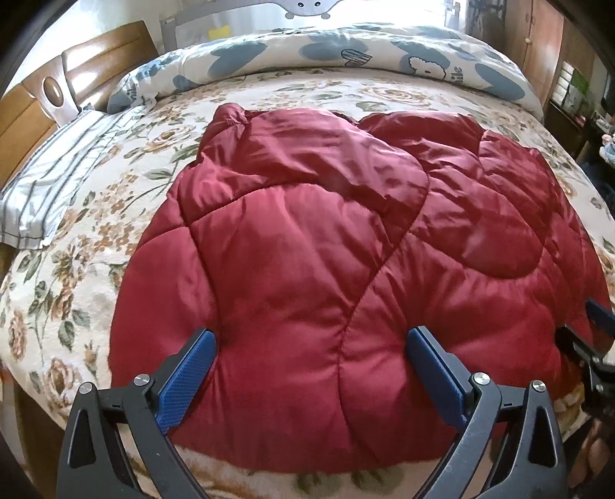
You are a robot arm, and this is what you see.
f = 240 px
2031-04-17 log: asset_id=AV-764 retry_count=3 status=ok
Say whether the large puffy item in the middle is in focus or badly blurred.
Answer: In focus
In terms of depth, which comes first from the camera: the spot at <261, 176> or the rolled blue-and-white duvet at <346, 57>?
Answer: The spot at <261, 176> is closer.
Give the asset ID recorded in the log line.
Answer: AV-764
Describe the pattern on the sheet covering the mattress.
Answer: Floral print with leaves
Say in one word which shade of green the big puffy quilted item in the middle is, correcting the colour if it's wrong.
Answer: Red
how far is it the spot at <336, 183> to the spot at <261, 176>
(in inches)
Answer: Roughly 2.0 inches in a straight line.
